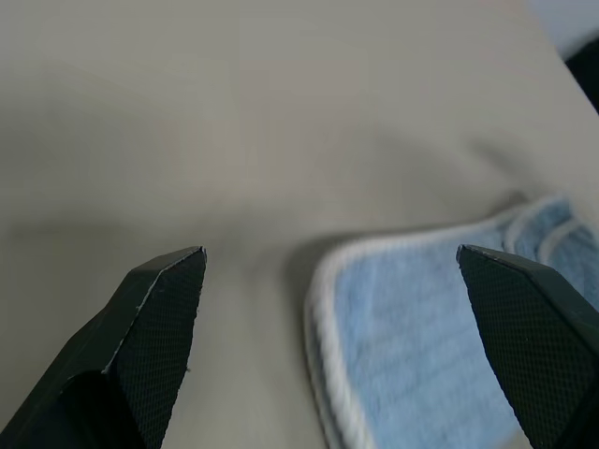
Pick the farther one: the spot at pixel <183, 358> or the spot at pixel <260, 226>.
spot at pixel <260, 226>
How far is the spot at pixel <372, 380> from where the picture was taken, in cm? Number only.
16.5
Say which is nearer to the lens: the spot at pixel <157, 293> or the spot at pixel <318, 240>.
spot at pixel <157, 293>
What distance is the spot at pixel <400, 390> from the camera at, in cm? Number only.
17.3
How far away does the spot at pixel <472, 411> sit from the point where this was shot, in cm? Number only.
19.3
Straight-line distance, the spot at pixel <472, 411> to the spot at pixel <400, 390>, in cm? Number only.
5.2
